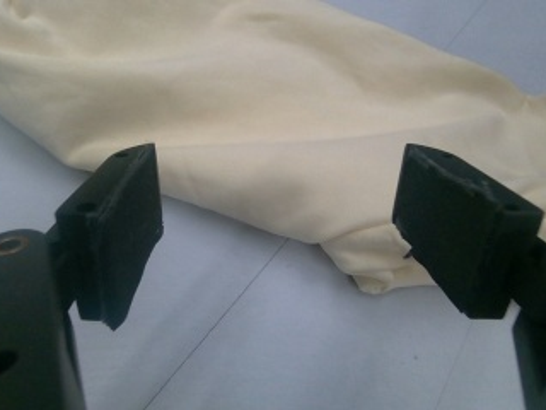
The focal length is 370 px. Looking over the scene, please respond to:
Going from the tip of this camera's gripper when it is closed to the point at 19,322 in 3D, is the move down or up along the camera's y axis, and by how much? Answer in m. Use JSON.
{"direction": "down", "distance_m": 0.023}

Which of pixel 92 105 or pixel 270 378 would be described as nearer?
pixel 270 378

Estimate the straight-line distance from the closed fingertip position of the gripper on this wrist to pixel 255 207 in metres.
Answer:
0.062

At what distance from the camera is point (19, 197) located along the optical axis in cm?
16.0

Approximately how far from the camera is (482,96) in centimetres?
23.8

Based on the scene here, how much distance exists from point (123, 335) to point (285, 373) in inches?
2.63

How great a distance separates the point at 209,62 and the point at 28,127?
0.308 ft

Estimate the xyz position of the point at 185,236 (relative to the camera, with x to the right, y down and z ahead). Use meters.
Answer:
(-0.041, 0.015, 0.169)

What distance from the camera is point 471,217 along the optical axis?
8.5cm

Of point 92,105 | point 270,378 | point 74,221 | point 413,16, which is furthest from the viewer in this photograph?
point 413,16

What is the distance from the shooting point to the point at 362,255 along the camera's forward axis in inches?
6.65

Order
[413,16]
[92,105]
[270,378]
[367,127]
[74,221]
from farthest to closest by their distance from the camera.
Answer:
[413,16] → [367,127] → [92,105] → [270,378] → [74,221]

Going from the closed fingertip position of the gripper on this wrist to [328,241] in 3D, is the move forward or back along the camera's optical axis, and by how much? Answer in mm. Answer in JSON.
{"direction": "forward", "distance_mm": 62}

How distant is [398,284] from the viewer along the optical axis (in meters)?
0.176

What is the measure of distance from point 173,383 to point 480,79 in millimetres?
244

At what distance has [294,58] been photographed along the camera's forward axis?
0.706ft

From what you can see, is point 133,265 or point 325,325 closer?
point 133,265

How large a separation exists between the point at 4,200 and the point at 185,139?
0.280 ft

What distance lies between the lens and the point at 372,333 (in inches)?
6.57

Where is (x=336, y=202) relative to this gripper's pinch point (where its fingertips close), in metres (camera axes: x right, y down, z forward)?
(0.030, 0.003, 0.063)

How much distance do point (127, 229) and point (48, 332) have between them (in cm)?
3.5

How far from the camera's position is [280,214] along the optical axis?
17.0 cm

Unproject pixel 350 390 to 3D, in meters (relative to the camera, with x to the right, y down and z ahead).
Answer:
(0.032, 0.076, 0.153)

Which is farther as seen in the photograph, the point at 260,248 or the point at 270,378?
the point at 260,248

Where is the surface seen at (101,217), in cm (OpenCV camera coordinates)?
(-3.6, 0.3, 7.5)

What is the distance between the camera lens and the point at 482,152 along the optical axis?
0.217m
